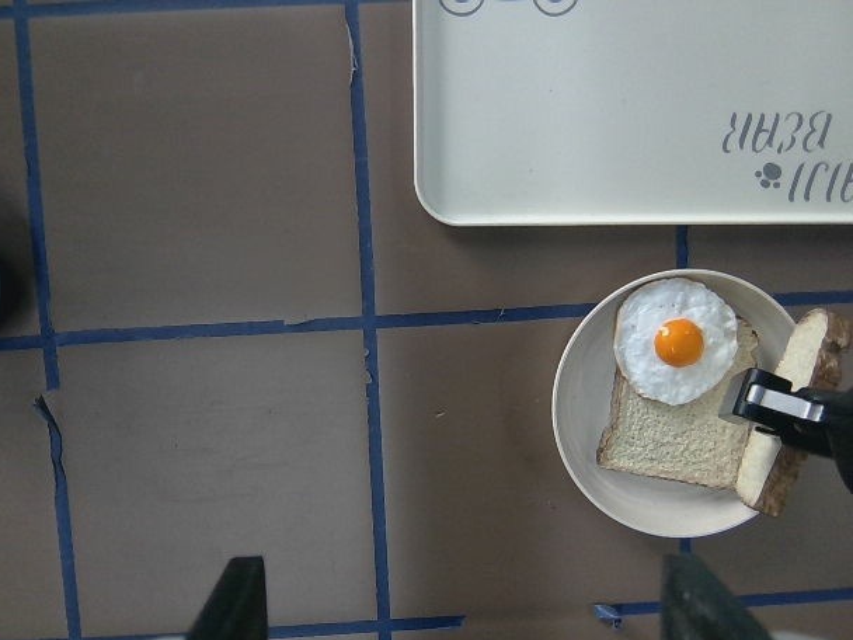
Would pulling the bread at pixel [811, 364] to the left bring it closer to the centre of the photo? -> yes
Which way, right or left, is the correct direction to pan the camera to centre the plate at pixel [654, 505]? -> right
